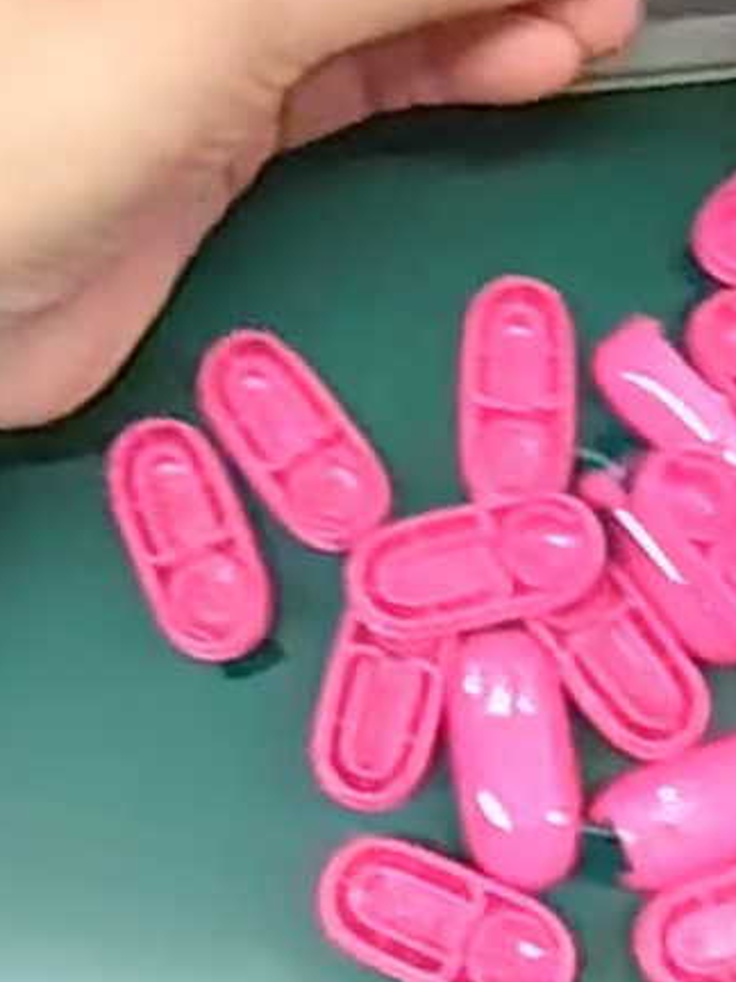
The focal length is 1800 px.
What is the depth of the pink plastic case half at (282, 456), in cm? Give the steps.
Edges: (216, 340), (365, 537)
Physical size ≈ 3.5 cm
Size in the image = sqrt((365 - 216)^2 + (537 - 340)^2) = 247 px
Depth = focal length * physical size / size in the image = 1800 * 3.5 / 247 = 25.5 cm
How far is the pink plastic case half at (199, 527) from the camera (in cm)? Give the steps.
Edges: (141, 419), (238, 662)
Physical size ≈ 3.6 cm
Size in the image = sqrt((238 - 141)^2 + (662 - 419)^2) = 262 px
Depth = focal length * physical size / size in the image = 1800 * 3.6 / 262 = 24.7 cm
